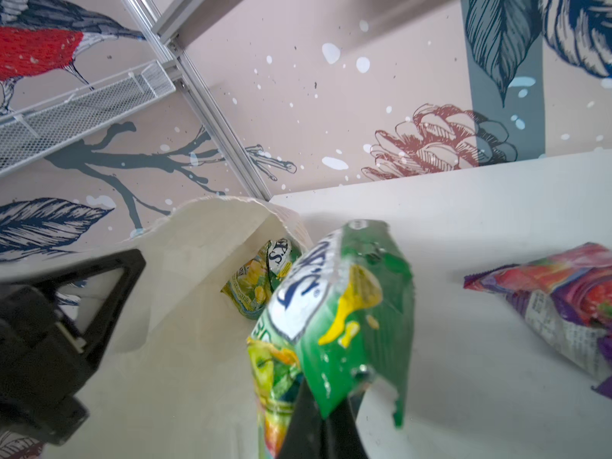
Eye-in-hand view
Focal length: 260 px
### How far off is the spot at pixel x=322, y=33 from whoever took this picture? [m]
0.434 m.

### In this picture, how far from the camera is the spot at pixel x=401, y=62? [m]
0.400 m.

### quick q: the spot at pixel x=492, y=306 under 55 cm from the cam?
Yes.

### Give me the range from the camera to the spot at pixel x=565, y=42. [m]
0.296 m.

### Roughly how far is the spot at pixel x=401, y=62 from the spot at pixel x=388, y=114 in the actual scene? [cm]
8.0 cm.

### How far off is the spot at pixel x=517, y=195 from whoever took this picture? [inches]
13.1 in.

